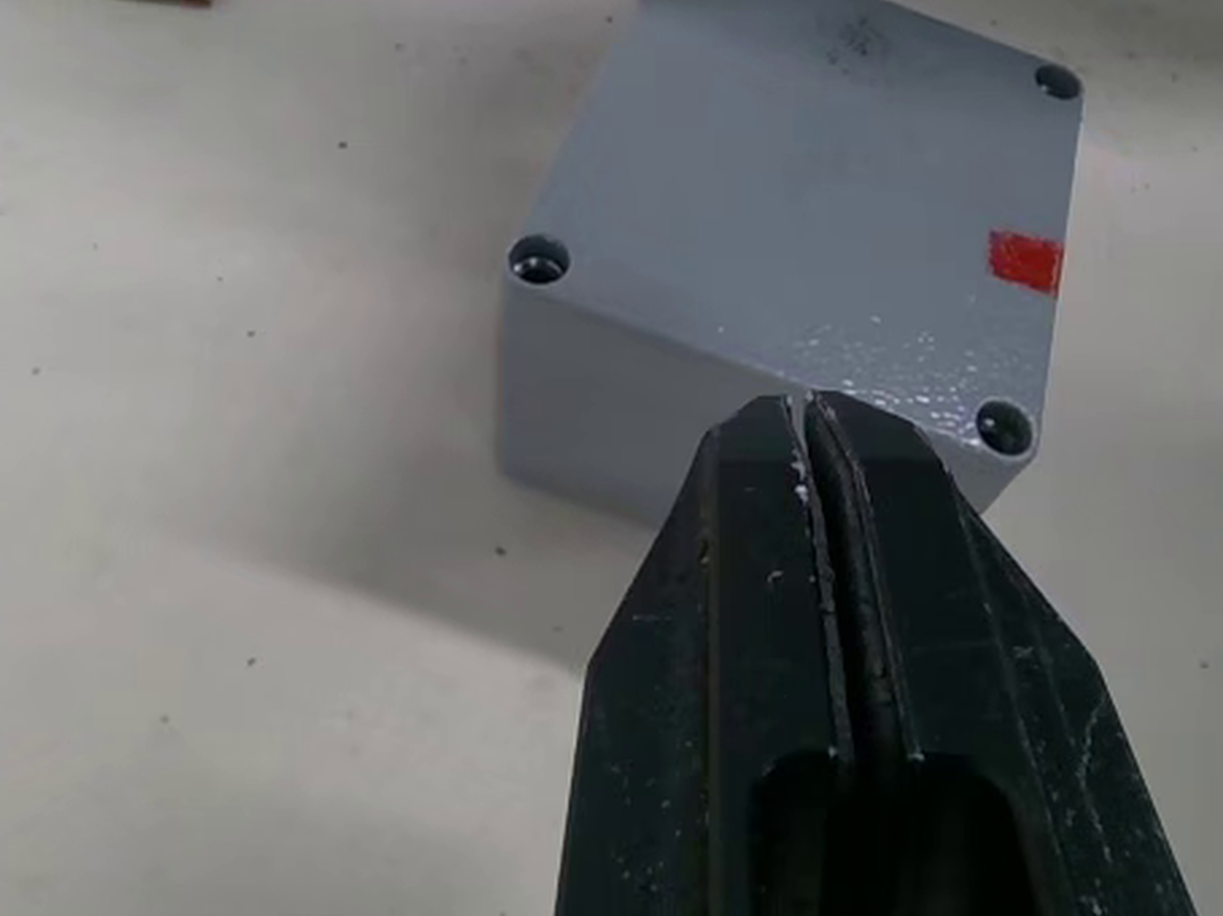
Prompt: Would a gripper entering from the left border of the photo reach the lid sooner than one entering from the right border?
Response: no

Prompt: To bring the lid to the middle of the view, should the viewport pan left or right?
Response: right

